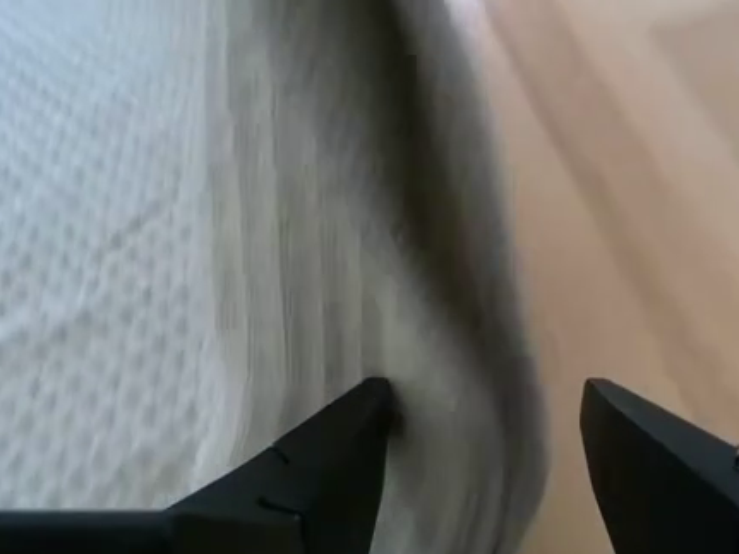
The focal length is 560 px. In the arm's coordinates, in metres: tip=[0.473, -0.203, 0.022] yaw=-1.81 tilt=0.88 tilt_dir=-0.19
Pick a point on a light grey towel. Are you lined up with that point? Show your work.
Light grey towel: pixel (196, 232)
Where the gripper would land, going straight down: (485, 441)
Gap right in the image ≈ -0.080 m
Gap up in the image ≈ 0.063 m
Image right, in the arm's axes = (cos(yaw), sin(yaw)) = (cos(-1.81), sin(-1.81)) = (-0.237, -0.972)
Image up, in the arm's axes = (-sin(yaw), cos(yaw)) = (0.972, -0.237)
Move = gap right * image right + gap up * image up = -0.080 * (-0.237, -0.972) + 0.063 * (0.972, -0.237) = (0.080, 0.063) m
New position = tip + move = (0.473, -0.203) + (0.080, 0.063) = (0.553, -0.140) m
Distance to move = sqrt(0.080^2 + 0.063^2) = 0.102 m
Lined up (within 0.02 m)? 0.102 >= 0.02, so no
